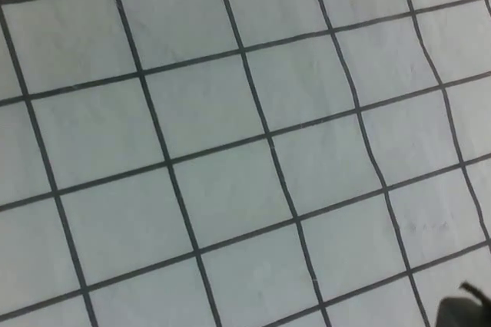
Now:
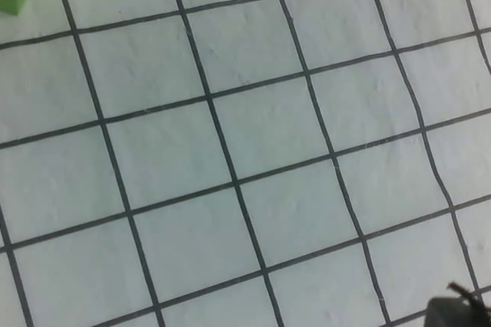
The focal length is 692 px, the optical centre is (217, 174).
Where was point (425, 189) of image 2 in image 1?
[359, 169]
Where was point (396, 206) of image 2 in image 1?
[331, 186]
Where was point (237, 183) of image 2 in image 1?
[169, 162]
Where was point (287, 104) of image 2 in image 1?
[222, 82]
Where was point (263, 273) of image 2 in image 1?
[195, 255]
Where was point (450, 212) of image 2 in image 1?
[384, 192]
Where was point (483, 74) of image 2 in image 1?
[418, 55]
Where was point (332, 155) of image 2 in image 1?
[267, 135]
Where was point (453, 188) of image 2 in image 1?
[387, 168]
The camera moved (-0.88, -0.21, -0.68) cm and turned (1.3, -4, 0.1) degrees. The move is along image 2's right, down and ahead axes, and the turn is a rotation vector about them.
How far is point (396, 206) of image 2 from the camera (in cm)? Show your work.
In image 1: (331, 186)
Lens distortion: small
Corrected for the turn = (331, 186) rotated by (-1.3, 4, -0.1) degrees = (381, 202)
Shift in x = 381 − 396 = -15 px
Pixels from centre = 381 − 217 = 164 px
Depth = (focal length × move right − pixels from centre × move ahead) ÷ shift = (692 × (-0.88) − 164 × (-0.68)) ÷ (-15) = (-608.96 − (-111.52)) ÷ (-15) = -497.44 ÷ (-15) = 33.2 cm
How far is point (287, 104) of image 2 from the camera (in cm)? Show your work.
In image 1: (222, 82)
Lens distortion: small
Corrected for the turn = (222, 82) rotated by (-1.3, 4, -0.1) degrees = (270, 98)
Shift in x = 270 − 287 = -17 px
Pixels from centre = 270 − 217 = 53 px
Depth = (focal length × move right − pixels from centre × move ahead) ÷ shift = (692 × (-0.88) − 53 × (-0.68)) ÷ (-17) = (-608.96 − (-36.04)) ÷ (-17) = -572.92 ÷ (-17) = 33.7 cm
